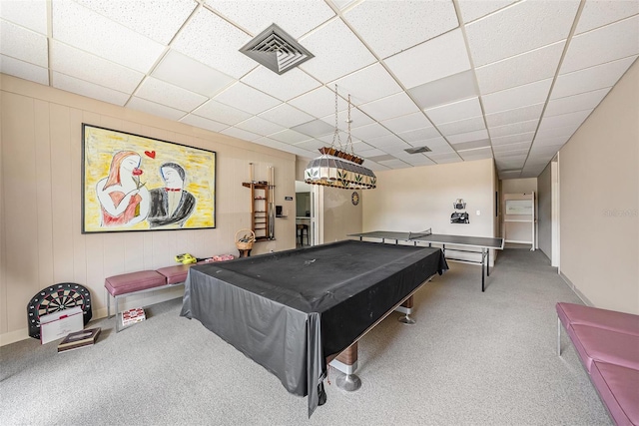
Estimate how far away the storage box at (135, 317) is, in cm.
288.1
